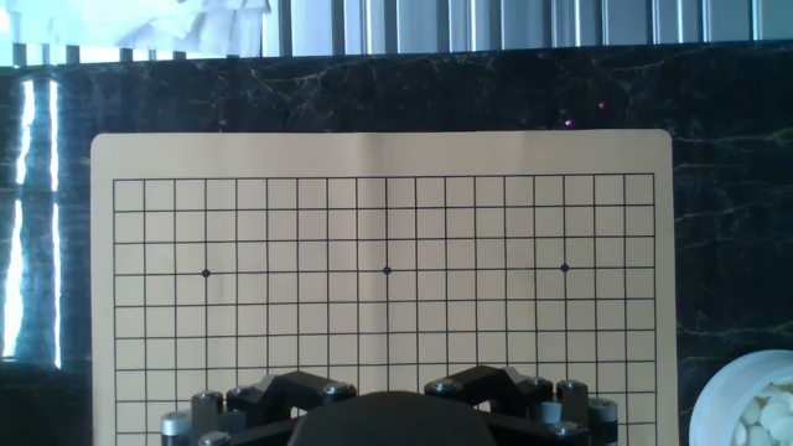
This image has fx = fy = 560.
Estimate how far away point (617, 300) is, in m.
0.43
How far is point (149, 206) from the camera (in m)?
0.42
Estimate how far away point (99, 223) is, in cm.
42.1
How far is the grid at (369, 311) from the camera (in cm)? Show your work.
Physical size ≈ 40.8 cm
Edges: (114, 314), (654, 309)
Size in the image = sqrt((654 - 114)^2 + (314 - 309)^2) = 540 px
Distance from the camera = focal length * physical size / size in the image = 560 * 40.8 / 540 = 42.3 cm
